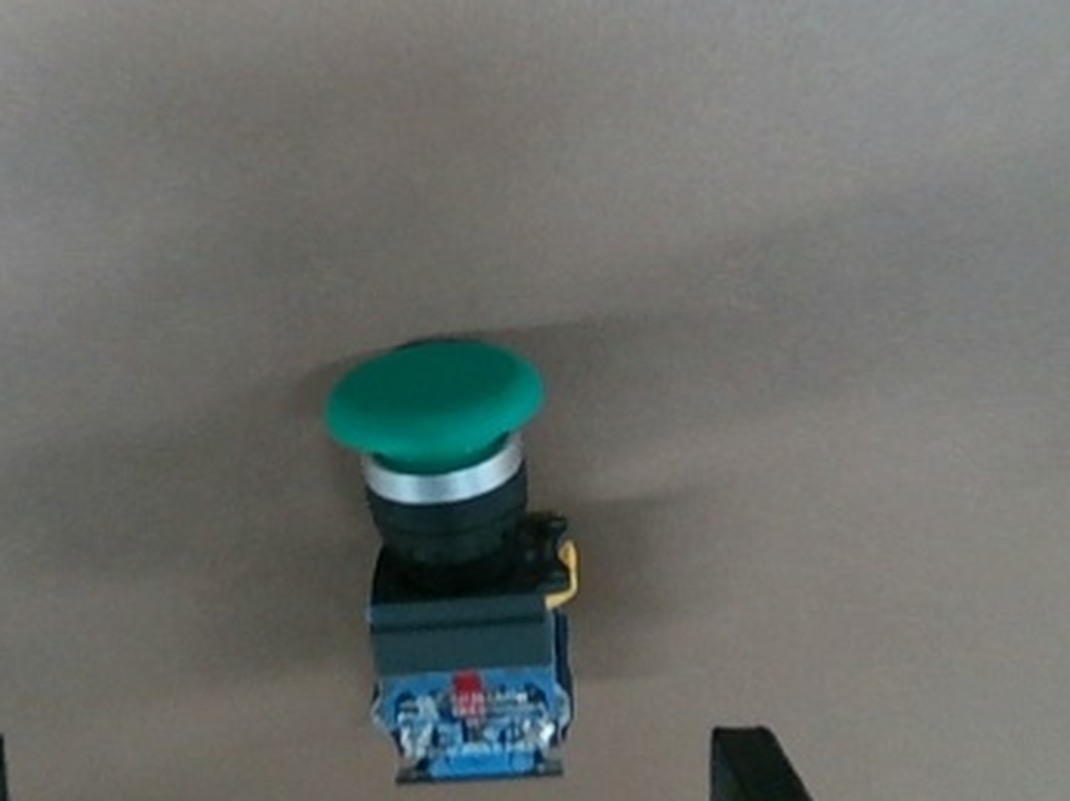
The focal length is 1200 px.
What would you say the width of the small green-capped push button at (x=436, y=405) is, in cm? 3.8 cm
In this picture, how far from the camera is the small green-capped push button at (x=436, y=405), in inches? 8.5 in
